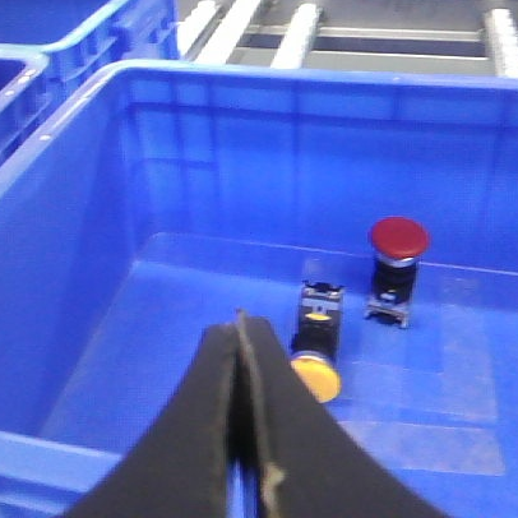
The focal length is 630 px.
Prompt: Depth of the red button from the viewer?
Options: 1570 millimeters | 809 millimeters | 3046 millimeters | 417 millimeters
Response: 417 millimeters

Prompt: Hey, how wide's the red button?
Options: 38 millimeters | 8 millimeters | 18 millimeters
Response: 38 millimeters

